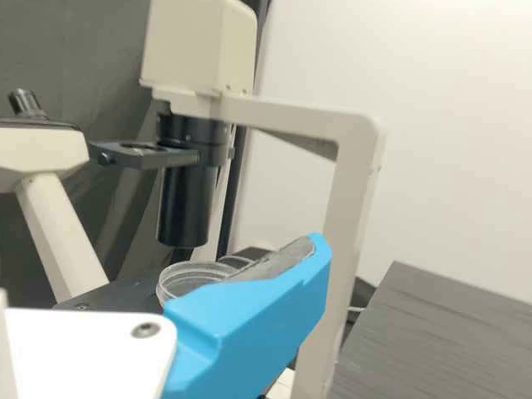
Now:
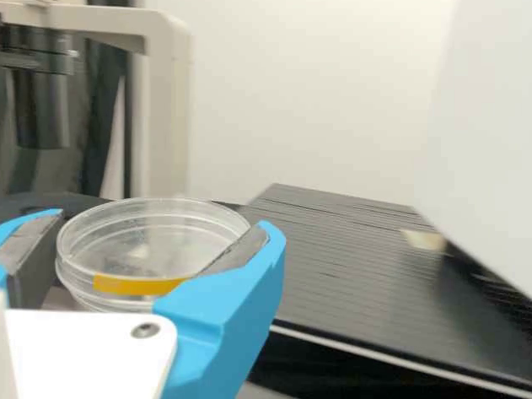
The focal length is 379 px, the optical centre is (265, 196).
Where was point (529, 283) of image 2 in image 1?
out of view
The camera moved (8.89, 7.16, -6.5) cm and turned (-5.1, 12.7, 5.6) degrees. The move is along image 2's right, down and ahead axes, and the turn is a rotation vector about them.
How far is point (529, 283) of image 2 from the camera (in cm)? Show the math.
Match in image 1: out of view, so can't triangulate
Estimated depth ≈ 30.8 cm
